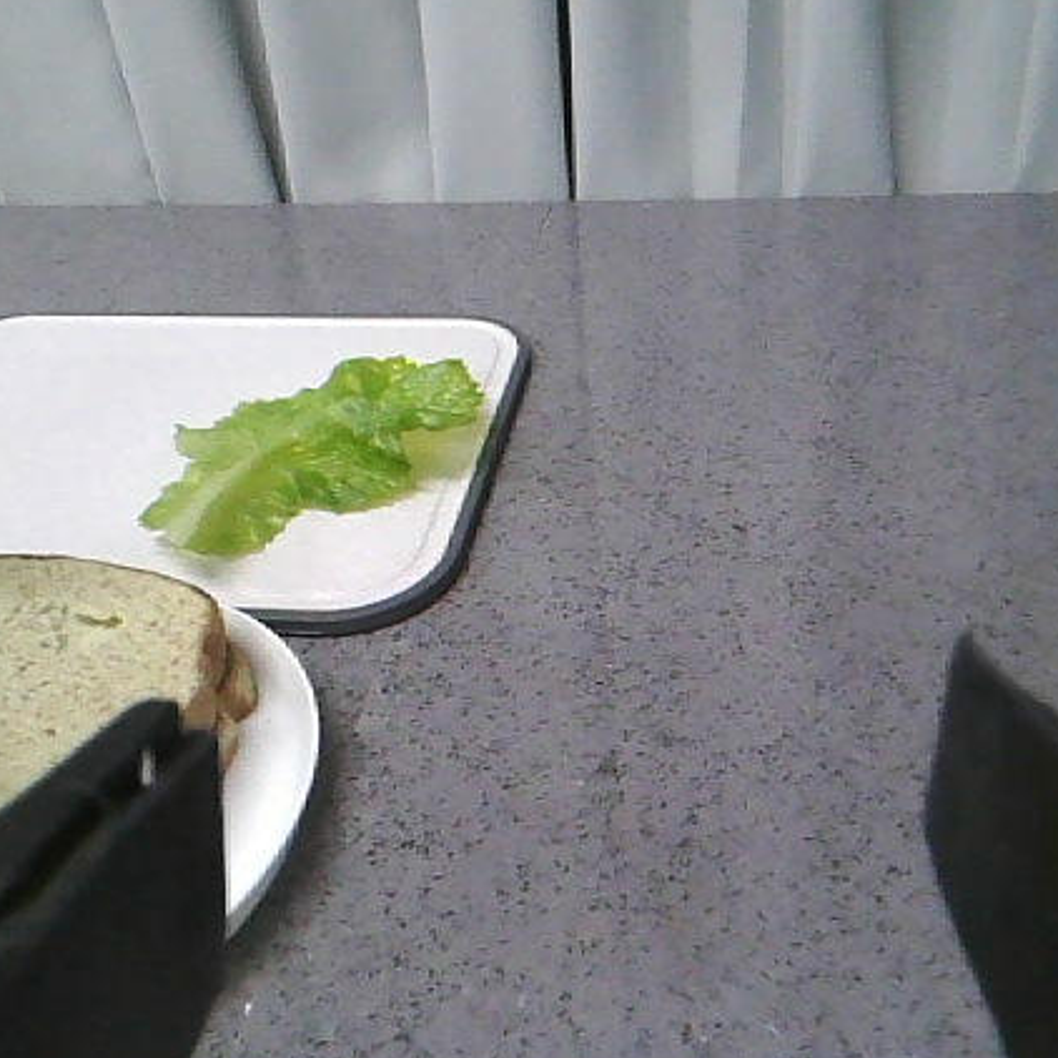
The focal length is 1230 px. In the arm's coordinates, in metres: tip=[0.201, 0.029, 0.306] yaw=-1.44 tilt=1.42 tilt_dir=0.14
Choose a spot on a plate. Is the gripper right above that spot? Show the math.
Plate: at (272, 745)
Going straight down, the gripper lands: below the image
Gap right in the image ≈ -0.104 m
Gap up in the image ≈ 0.194 m
Image right, in the arm's axes = (cos(yaw), sin(yaw)) = (cos(-1.44), sin(-1.44)) = (0.130, -0.991)
Image up, in the arm's axes = (-sin(yaw), cos(yaw)) = (0.991, 0.130)
Move = gap right × image right + gap up × image up = -0.104 × (0.130, -0.991) + 0.194 × (0.991, 0.130) = (0.179, 0.128) m
New position = tip + move = (0.201, 0.029) + (0.179, 0.128) = (0.380, 0.157) m
Distance to move = √(0.179² + 0.128²) = 0.220 m
Lined up (within 0.02 m)? 0.220 ≥ 0.02, so no
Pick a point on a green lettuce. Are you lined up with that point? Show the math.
Green lettuce: at (314, 452)
Going straight down, the gripper lands: below the image
Gap right in the image ≈ -0.115 m
Gap up in the image ≈ 0.357 m
Image right, in the arm's axes = (cos(yaw), sin(yaw)) = (cos(-1.44), sin(-1.44)) = (0.130, -0.991)
Image up, in the arm's axes = (-sin(yaw), cos(yaw)) = (0.991, 0.130)
Move = gap right × image right + gap up × image up = -0.115 × (0.130, -0.991) + 0.357 × (0.991, 0.130) = (0.339, 0.160) m
New position = tip + move = (0.201, 0.029) + (0.339, 0.160) = (0.540, 0.189) m
Distance to move = √(0.339² + 0.160²) = 0.375 m
Lined up (within 0.02 m)? 0.375 ≥ 0.02, so no
